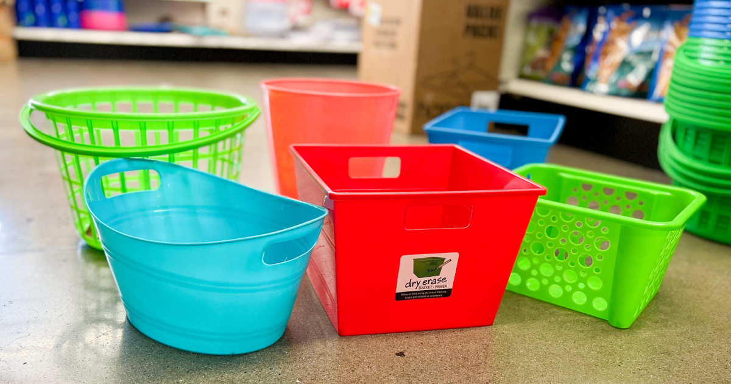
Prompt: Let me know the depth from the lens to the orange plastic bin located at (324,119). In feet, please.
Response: about 4.1 feet

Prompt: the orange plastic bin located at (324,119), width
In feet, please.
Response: about 0.8 feet

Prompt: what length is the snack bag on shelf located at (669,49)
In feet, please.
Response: about 0.8 feet

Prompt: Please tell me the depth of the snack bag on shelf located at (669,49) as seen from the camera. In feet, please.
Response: about 6.0 feet

